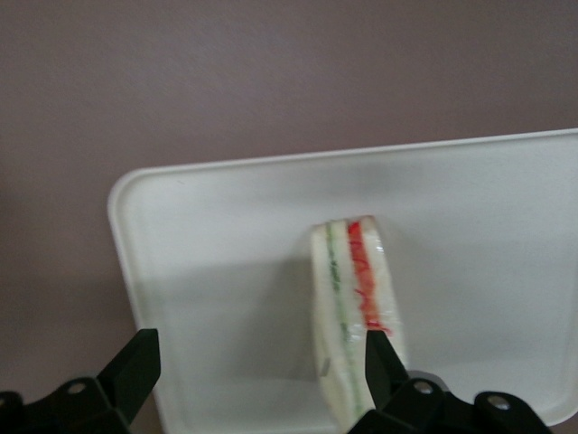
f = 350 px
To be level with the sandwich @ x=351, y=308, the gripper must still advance 7.2 centimeters.
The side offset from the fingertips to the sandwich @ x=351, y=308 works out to 5.4 centimeters right.
